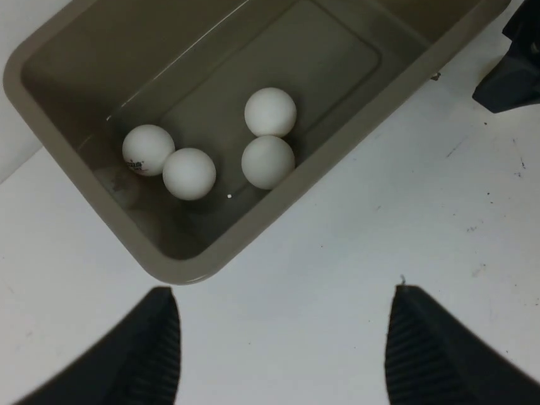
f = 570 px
Q: Between the plain ball at column 190, row 172 and the white table tennis ball at column 271, row 106, what's the distance in mm? Tell me briefly.
A: Estimated: 78 mm.
Q: Does the white table tennis ball at column 271, row 106 stretch wider than 82 mm? Return a boolean.
A: False
Q: How wide is the plain ball at column 190, row 172 where the fingers would close on it in mm? Tell me briefly.
A: About 39 mm.
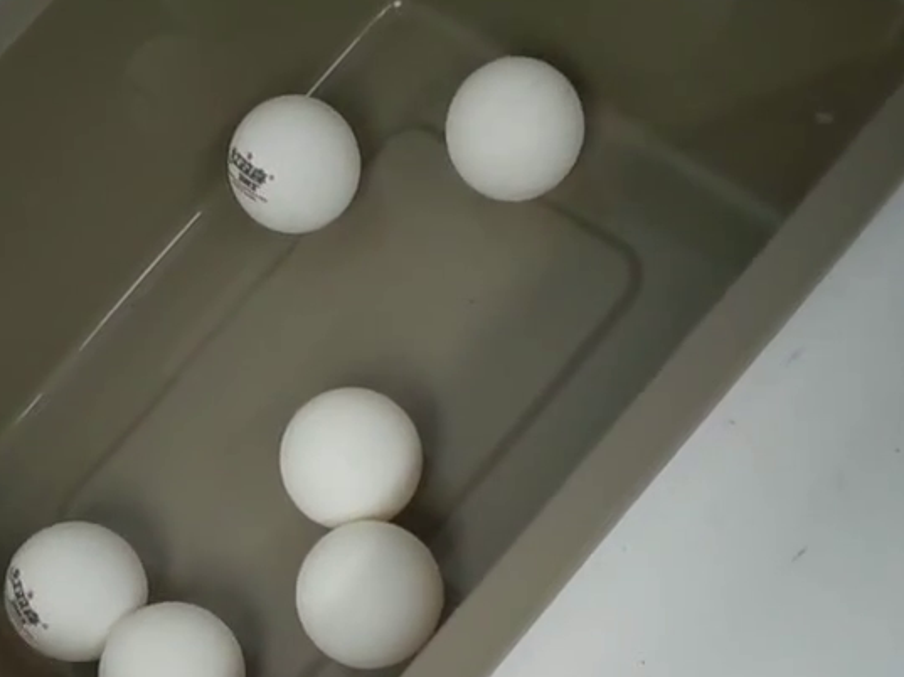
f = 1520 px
Q: Between the plain ball at column 352, row 450 and the white table tennis ball at column 517, row 125, what's the distance in mm? Tell me briefly.
A: Estimated: 110 mm.
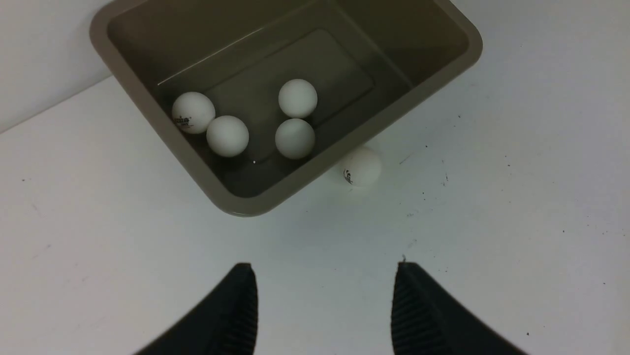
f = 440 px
Q: Between the plain ball at column 228, row 133 and the white table tennis ball at column 193, row 111, what's the distance in mm? Tell me briefly.
A: Estimated: 37 mm.
